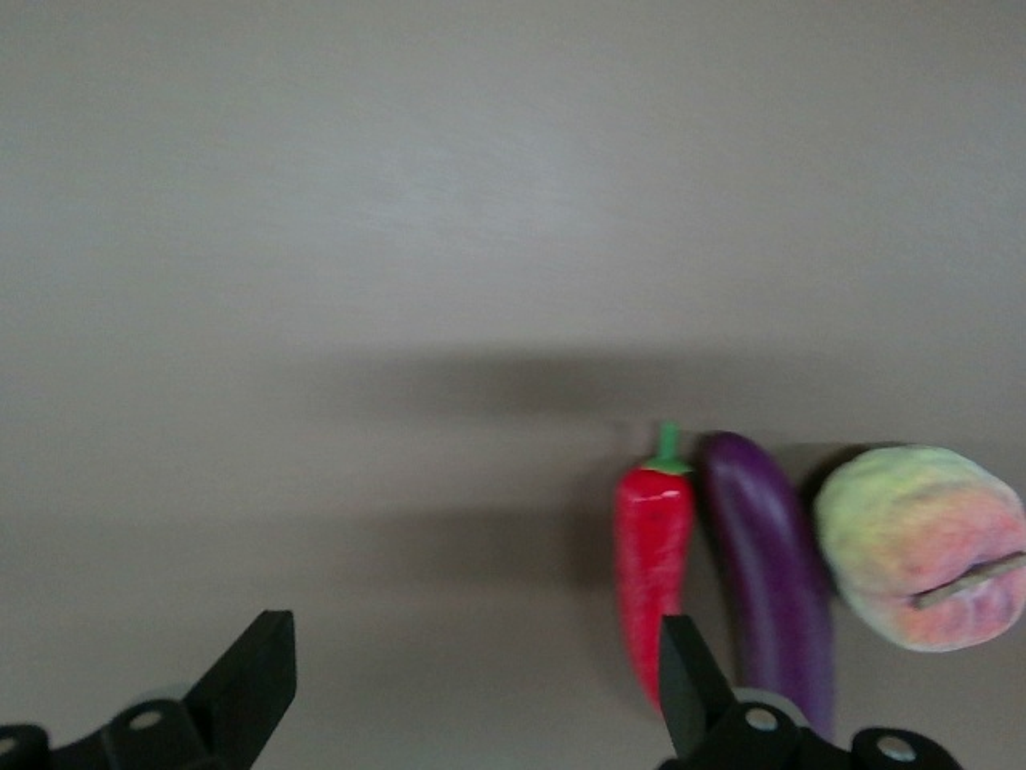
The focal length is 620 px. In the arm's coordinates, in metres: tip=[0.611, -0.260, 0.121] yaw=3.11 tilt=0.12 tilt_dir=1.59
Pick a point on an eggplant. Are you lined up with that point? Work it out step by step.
Eggplant: at (778, 576)
Going straight down, the gripper lands at: (493, 472)
Gap right in the image ≈ 0.123 m
Gap up in the image ≈ -0.041 m
Image right, in the arm's axes = (cos(yaw), sin(yaw)) = (cos(3.11), sin(3.11)) = (-1.000, 0.032)
Image up, in the arm's axes = (-sin(yaw), cos(yaw)) = (-0.032, -1.000)
Move = gap right × image right + gap up × image up = 0.123 × (-1.000, 0.032) + (-0.041) × (-0.032, -1.000) = (-0.122, 0.045) m
Target = tip + move = (0.611, -0.260) + (-0.122, 0.045) = (0.489, -0.215) m
Length of the move = √((-0.122)² + 0.045²) = 0.130 m
Lined up (within 0.02 m)? 0.130 ≥ 0.02, so no
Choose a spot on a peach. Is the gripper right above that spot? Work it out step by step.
Peach: at (920, 530)
Going straight down, the gripper lands at: (493, 472)
Gap right in the image ≈ 0.160 m
Gap up in the image ≈ -0.005 m
Image right, in the arm's axes = (cos(yaw), sin(yaw)) = (cos(3.11), sin(3.11)) = (-1.000, 0.032)
Image up, in the arm's axes = (-sin(yaw), cos(yaw)) = (-0.032, -1.000)
Move = gap right × image right + gap up × image up = 0.160 × (-1.000, 0.032) + (-0.005) × (-0.032, -1.000) = (-0.160, 0.010) m
Target = tip + move = (0.611, -0.260) + (-0.160, 0.010) = (0.451, -0.250) m
Length of the move = √((-0.160)² + 0.010²) = 0.160 m
Lined up (within 0.02 m)? 0.160 ≥ 0.02, so no
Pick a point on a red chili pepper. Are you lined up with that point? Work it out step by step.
Red chili pepper: at (653, 525)
Going straight down, the gripper lands at: (493, 472)
Gap right in the image ≈ 0.069 m
Gap up in the image ≈ -0.017 m
Image right, in the arm's axes = (cos(yaw), sin(yaw)) = (cos(3.11), sin(3.11)) = (-1.000, 0.032)
Image up, in the arm's axes = (-sin(yaw), cos(yaw)) = (-0.032, -1.000)
Move = gap right × image right + gap up × image up = 0.069 × (-1.000, 0.032) + (-0.017) × (-0.032, -1.000) = (-0.068, 0.019) m
Target = tip + move = (0.611, -0.260) + (-0.068, 0.019) = (0.543, -0.241) m
Length of the move = √((-0.068)² + 0.019²) = 0.071 m
Lined up (within 0.02 m)? 0.071 ≥ 0.02, so no
